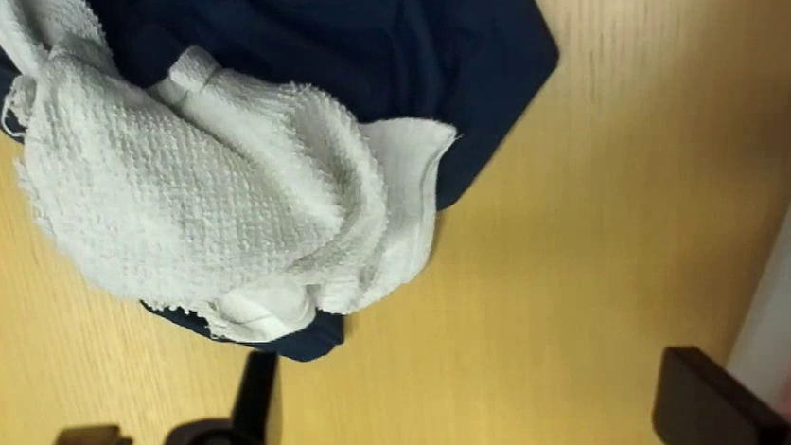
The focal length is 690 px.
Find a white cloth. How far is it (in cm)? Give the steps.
Pixel: (229, 204)
Endpoints: (117, 295), (210, 57)
Apparent size = sqrt((210 - 117)**2 + (295 - 57)**2) = 256 px
True size ~ 12.1 cm
Distance from the camera = focal length * true size / apparent size = 690 * 12.1 / 256 = 32.6 cm
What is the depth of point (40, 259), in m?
0.467
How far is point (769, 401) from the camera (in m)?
0.357
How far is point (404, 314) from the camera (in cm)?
43.7
